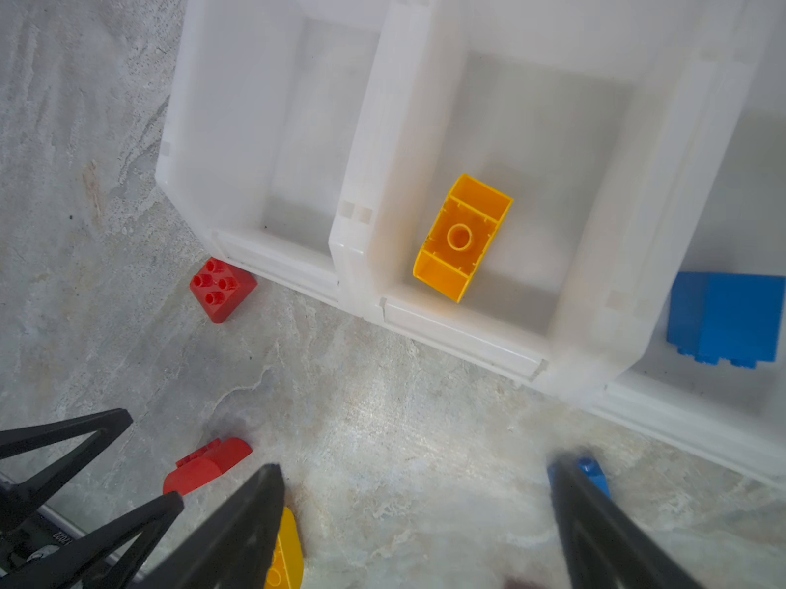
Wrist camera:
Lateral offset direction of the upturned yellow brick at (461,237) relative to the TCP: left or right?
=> Right
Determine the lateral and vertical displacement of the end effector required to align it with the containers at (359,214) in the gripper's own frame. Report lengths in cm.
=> Left: 2.6 cm, then up: 5.0 cm
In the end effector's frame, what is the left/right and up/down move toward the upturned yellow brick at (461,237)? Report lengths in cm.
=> Right: 2.5 cm, then up: 3.3 cm
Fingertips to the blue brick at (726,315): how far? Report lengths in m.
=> About 0.166 m
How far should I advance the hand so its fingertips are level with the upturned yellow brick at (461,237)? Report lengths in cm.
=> About 11.1 cm
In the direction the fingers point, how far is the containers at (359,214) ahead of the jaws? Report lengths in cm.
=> About 9.1 cm
